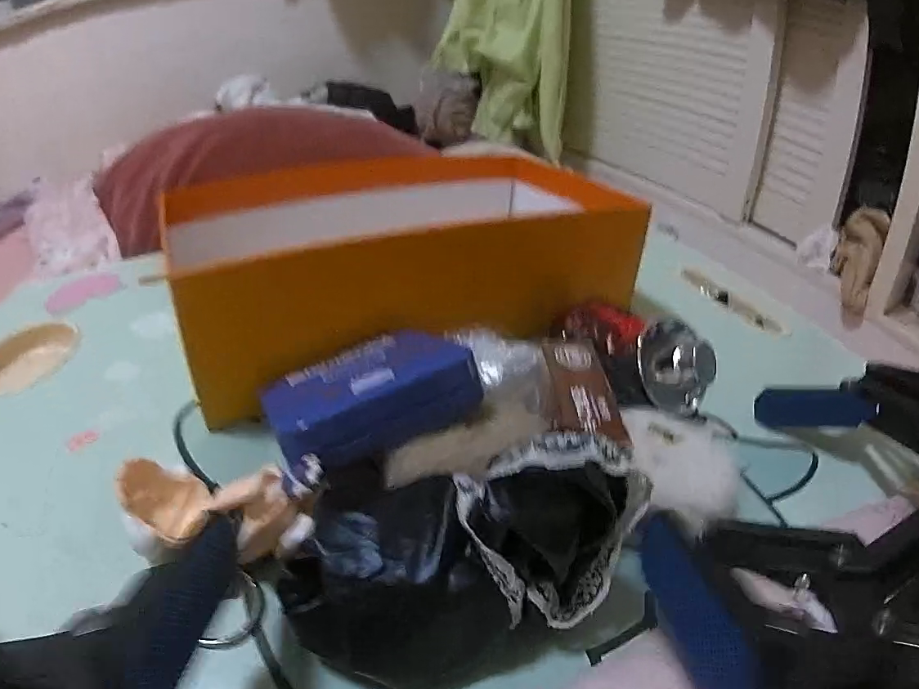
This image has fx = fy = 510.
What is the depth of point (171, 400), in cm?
20.3
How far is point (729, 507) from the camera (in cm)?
13.8
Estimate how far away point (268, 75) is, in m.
1.19
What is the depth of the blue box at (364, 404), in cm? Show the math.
True size ≈ 6.5 cm
Opposite edges: (277, 441), (475, 359)
Apparent size = sqrt((475 - 277)^2 + (441 - 359)^2) = 214 px
Distance from the camera = focal length * true size / apparent size = 510 * 6.5 / 214 = 15.5 cm
